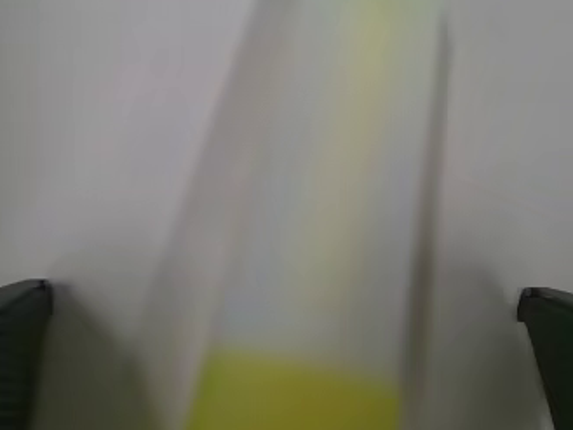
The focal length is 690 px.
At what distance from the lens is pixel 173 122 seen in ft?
0.348

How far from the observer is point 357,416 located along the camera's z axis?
83mm

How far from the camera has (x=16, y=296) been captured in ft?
0.265

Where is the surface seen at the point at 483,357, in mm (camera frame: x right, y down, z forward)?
(28, 21, 101)

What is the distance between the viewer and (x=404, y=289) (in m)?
0.098

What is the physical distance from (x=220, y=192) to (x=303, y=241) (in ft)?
0.057

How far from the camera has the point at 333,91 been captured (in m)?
0.103

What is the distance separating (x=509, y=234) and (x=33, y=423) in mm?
74

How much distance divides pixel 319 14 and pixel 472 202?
3.7 cm

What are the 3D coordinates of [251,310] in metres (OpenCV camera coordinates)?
(-0.004, 0.012, 0.087)

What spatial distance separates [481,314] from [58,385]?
61 millimetres

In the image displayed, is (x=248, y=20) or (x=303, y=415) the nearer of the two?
(x=303, y=415)

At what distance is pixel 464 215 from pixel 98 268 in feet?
0.181

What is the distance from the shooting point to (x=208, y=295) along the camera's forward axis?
0.320ft

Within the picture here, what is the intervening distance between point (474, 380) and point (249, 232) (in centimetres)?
3.8

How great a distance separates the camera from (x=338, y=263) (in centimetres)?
9.1

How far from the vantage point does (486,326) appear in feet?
0.335

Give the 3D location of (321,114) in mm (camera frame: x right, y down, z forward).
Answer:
(5, -14, 101)

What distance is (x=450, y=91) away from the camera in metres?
0.112
